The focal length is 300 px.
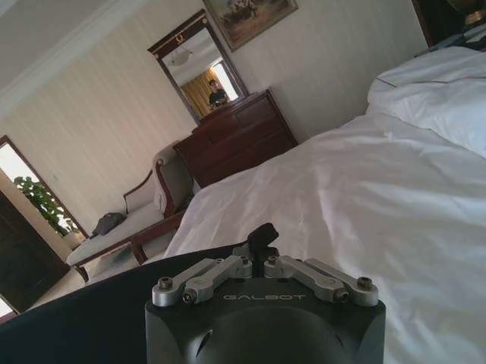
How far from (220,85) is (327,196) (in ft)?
8.941

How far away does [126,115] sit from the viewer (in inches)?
140.61

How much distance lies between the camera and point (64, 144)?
150.25 inches

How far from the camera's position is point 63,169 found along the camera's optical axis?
394.8 cm

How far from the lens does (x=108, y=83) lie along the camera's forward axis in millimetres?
3455

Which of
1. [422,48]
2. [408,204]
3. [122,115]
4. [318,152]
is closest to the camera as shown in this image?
[408,204]

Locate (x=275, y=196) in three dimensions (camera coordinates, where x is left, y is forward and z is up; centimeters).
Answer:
(-12.7, 107.3, -4.1)

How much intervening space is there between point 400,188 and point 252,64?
2849mm

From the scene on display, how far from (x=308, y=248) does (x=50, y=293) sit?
4.526 metres

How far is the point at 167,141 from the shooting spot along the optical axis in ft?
11.916

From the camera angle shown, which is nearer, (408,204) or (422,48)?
(408,204)

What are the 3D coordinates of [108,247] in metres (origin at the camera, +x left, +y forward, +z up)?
(1.501, 3.392, -0.714)

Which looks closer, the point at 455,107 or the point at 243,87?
the point at 455,107

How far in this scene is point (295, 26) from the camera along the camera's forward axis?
302.2 centimetres

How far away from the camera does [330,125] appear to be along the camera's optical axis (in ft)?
10.853

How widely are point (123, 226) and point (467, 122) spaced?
11.087ft

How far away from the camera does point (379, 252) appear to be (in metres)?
0.556

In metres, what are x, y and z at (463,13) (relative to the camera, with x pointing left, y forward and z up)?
(-1.380, 1.826, 1.057)

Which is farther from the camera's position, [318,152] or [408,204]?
[318,152]

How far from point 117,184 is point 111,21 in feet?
6.340

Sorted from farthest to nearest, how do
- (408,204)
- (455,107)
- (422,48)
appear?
1. (422,48)
2. (455,107)
3. (408,204)

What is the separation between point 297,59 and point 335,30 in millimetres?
454

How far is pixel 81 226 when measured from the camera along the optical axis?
424.6 centimetres
